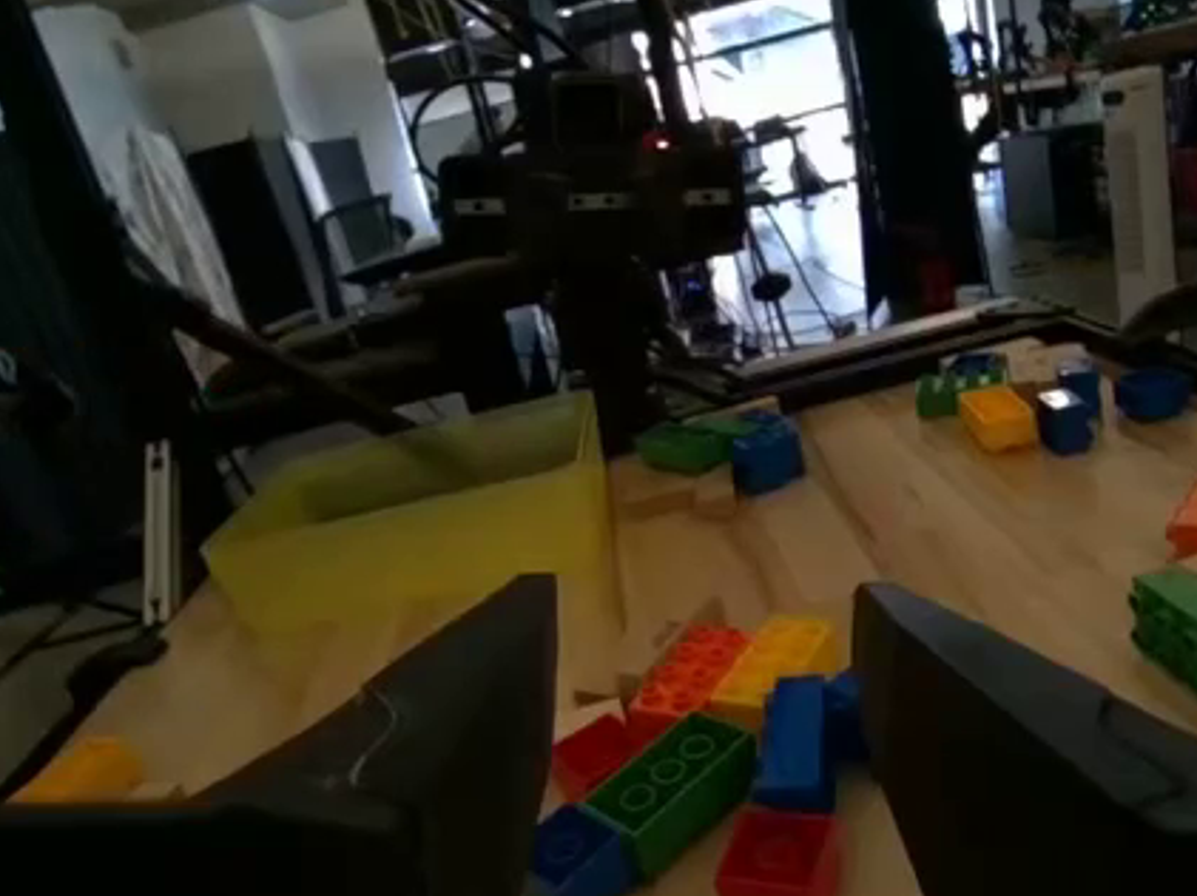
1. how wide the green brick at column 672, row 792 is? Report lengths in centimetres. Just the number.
3.6
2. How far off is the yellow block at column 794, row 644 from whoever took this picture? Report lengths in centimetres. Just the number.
40.4
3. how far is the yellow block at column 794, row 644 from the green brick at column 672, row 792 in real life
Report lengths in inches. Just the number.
4.0
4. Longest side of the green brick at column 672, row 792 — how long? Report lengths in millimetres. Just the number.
60
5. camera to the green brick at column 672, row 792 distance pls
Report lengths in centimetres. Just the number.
33.0
